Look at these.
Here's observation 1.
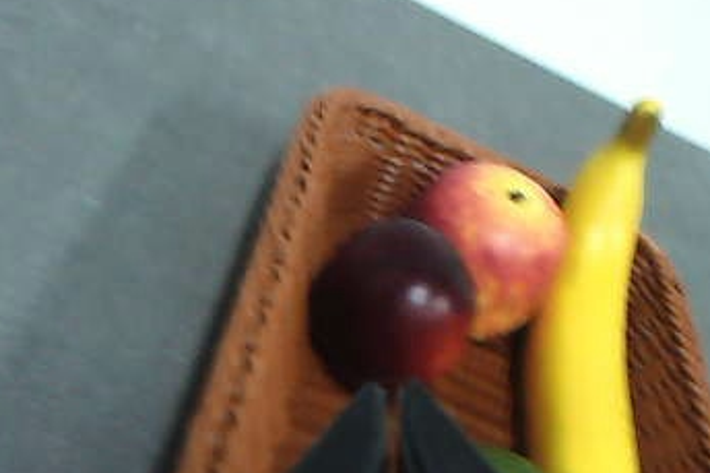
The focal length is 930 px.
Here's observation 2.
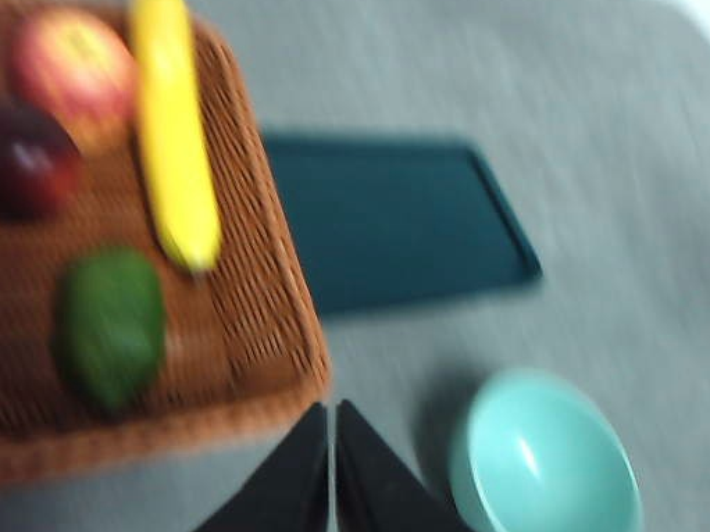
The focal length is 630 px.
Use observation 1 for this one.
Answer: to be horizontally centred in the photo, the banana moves left.
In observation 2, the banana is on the left.
